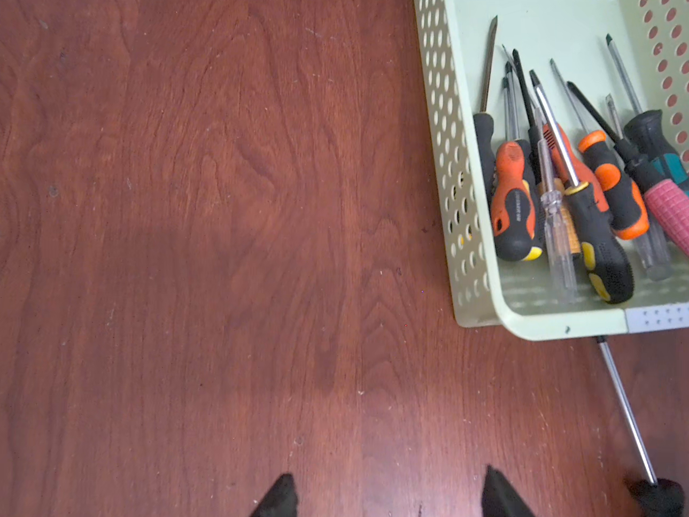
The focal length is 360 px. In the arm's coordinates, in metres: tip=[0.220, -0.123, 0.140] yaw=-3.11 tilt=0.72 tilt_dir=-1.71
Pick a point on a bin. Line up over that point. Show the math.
Bin: pixel (688, 314)
Where the gripper would land: (358, 425)
Gap right in the image ≈ 0.154 m
Gap up in the image ≈ 0.052 m
Image right, in the arm's axes = (cos(yaw), sin(yaw)) = (cos(-3.11), sin(-3.11)) = (-1.000, -0.032)
Image up, in the arm's axes = (-sin(yaw), cos(yaw)) = (0.032, -1.000)
Move = gap right × image right + gap up × image up = 0.154 × (-1.000, -0.032) + 0.052 × (0.032, -1.000) = (-0.152, -0.057) m
Goal = tip + move = (0.220, -0.123) + (-0.152, -0.057) = (0.068, -0.180) m
Distance to move = √((-0.152)² + (-0.057)²) = 0.162 m
Already lined up (within 0.02 m)? 0.162 ≥ 0.02, so no
